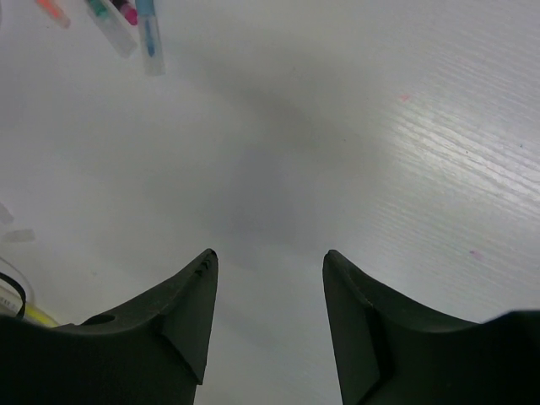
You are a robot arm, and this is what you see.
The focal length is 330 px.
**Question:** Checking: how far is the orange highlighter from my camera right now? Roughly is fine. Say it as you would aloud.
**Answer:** Twenty-five centimetres.

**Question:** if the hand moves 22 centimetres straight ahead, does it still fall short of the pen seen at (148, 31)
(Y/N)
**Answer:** N.

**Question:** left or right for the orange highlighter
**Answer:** Left.

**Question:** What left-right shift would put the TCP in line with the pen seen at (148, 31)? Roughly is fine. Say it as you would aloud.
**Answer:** Left by eight centimetres.

